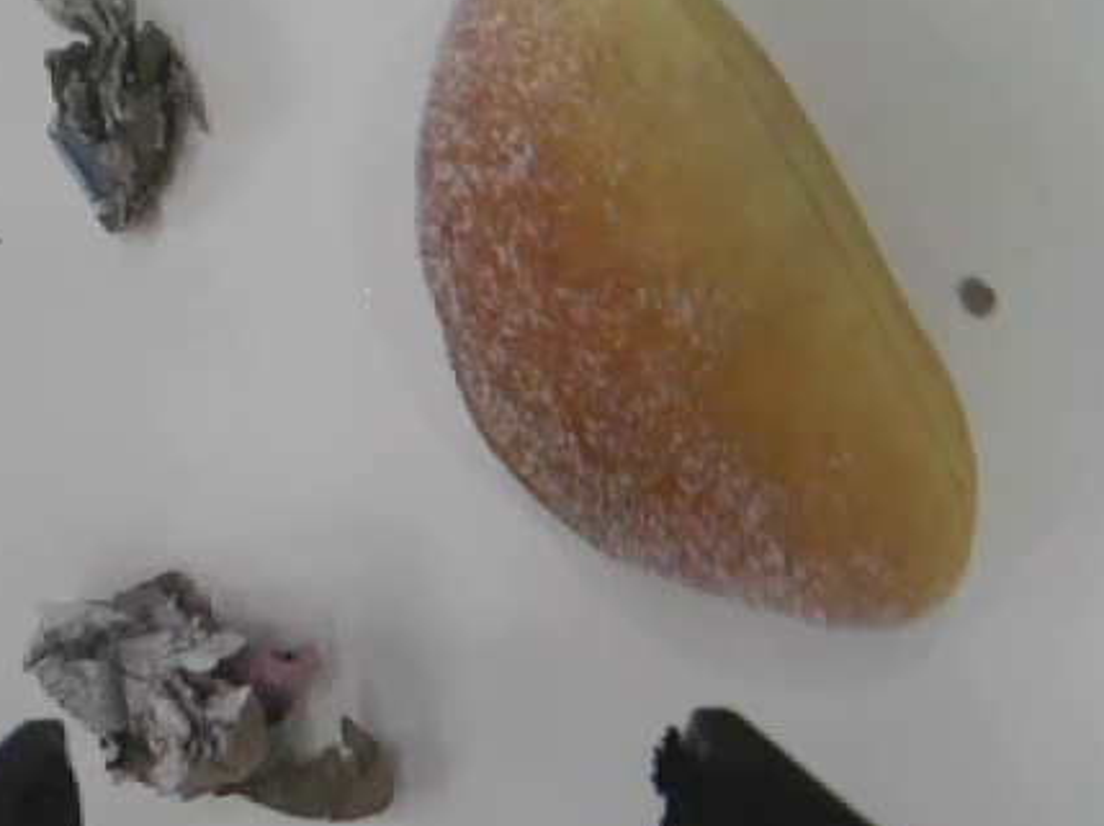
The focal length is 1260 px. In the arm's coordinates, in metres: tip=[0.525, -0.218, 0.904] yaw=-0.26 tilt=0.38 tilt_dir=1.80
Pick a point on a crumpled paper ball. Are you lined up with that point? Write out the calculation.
Crumpled paper ball: pixel (168, 683)
Going straight down, the gripper lands at: (470, 565)
Gap right in the image ~ -0.053 m
Gap up in the image ~ -0.019 m
Image right, in the arm's axes = (cos(yaw), sin(yaw)) = (cos(-0.26), sin(-0.26)) = (0.966, -0.257)
Image up, in the arm's axes = (-sin(yaw), cos(yaw)) = (0.257, 0.966)
Move = gap right * image right + gap up * image up = -0.053 * (0.966, -0.257) + (-0.019) * (0.257, 0.966) = (-0.056, -0.005) m
New position = tip + move = (0.525, -0.218) + (-0.056, -0.005) = (0.469, -0.223) m
Length of the move = sqrt((-0.056)**2 + (-0.005)**2) = 0.056 m
Lined up (within 0.02 m)? 0.056 >= 0.02, so no
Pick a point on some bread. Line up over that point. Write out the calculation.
Bread: pixel (696, 281)
Going straight down, the gripper lands at: (470, 565)
Gap right in the image ~ 0.035 m
Gap up in the image ~ 0.049 m
Image right, in the arm's axes = (cos(yaw), sin(yaw)) = (cos(-0.26), sin(-0.26)) = (0.966, -0.257)
Image up, in the arm's axes = (-sin(yaw), cos(yaw)) = (0.257, 0.966)
Move = gap right * image right + gap up * image up = 0.035 * (0.966, -0.257) + 0.049 * (0.257, 0.966) = (0.046, 0.038) m
New position = tip + move = (0.525, -0.218) + (0.046, 0.038) = (0.571, -0.180) m
Length of the move = sqrt(0.046**2 + 0.038**2) = 0.060 m
Lined up already (within 0.02 m)? 0.060 >= 0.02, so no
